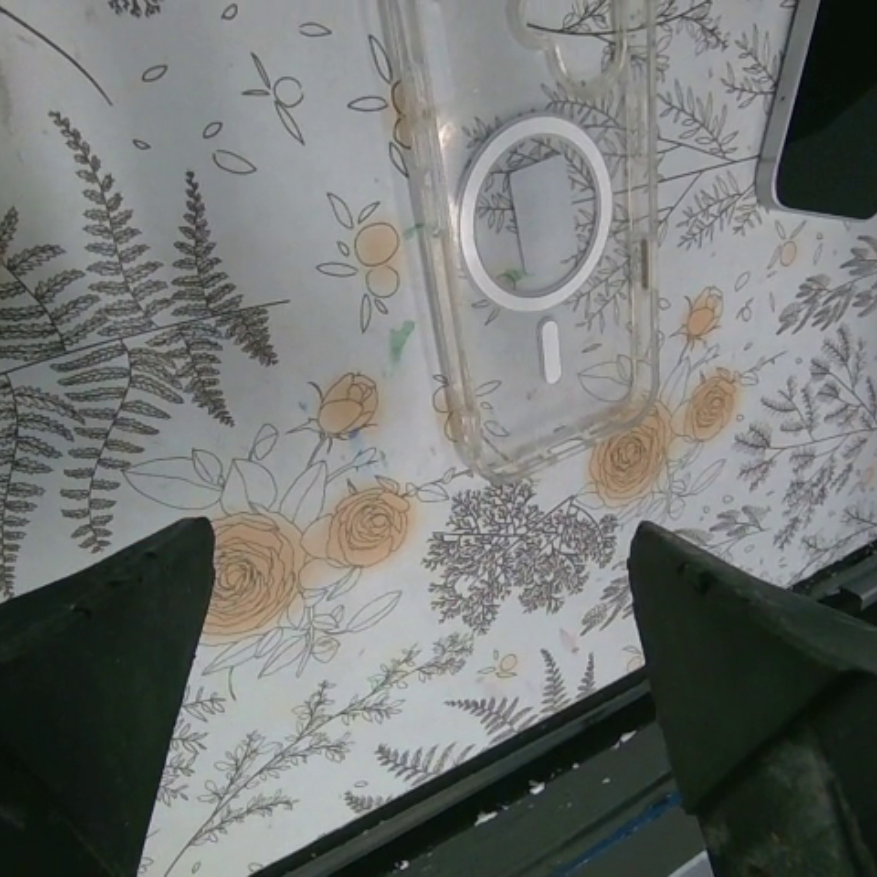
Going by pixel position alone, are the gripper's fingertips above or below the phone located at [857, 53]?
Below
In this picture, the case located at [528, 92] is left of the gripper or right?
Right
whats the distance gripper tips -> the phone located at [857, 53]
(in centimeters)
About 23.7 cm
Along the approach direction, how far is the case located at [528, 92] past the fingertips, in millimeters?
About 118 mm
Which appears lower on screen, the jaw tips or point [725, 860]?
Point [725, 860]
